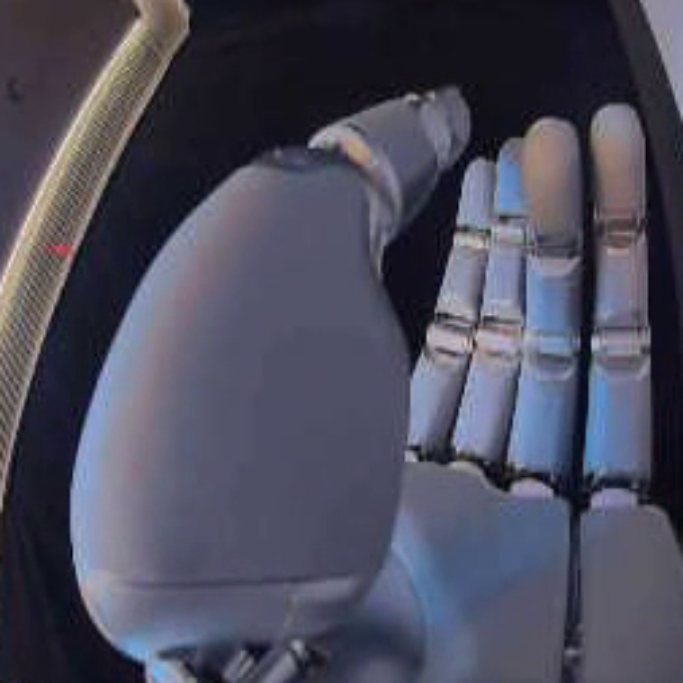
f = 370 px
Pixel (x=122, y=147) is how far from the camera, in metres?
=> About 1.270 metres.
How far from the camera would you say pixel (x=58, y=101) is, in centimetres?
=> Roughly 108.2 centimetres from the viewpoint.
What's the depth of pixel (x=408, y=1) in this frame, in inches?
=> Somewhere near 33.0 inches.
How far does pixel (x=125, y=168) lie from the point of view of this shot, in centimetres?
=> Looks like 121.5 centimetres.
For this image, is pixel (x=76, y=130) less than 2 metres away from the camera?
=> yes
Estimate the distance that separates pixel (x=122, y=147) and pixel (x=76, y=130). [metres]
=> Roughly 0.202 metres.
